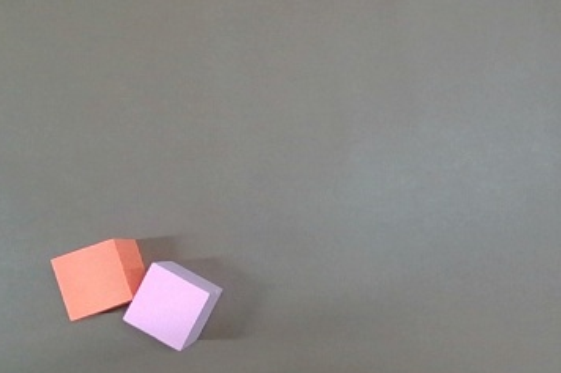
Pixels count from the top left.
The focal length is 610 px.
[request] Does the light pink block near (174, 301) stretch wider than 10 cm?
[reply] No.
[request] What's the minimum gripper opening that fits around the orange block near (101, 274)? (Unit: cm)
[reply] Just about 7.6 cm.
